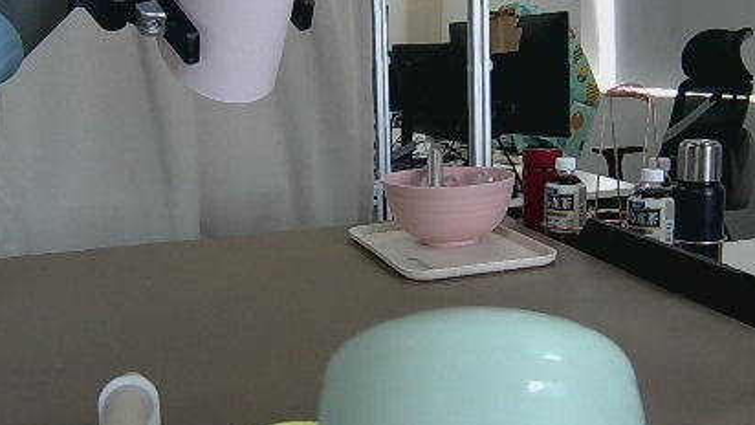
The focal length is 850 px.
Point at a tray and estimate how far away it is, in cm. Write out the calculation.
Position in the image: (503, 251)
Opposite edges: (368, 249), (553, 255)
Size in the image = sqrt((553 - 368)^2 + (255 - 249)^2) = 185 px
Actual size: about 25.3 cm
Distance from the camera = focal length * actual size / size in the image = 850 * 25.3 / 185 = 116.2 cm
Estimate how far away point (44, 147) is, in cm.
181.0
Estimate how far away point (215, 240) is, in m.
1.299
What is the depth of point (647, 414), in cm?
66.0
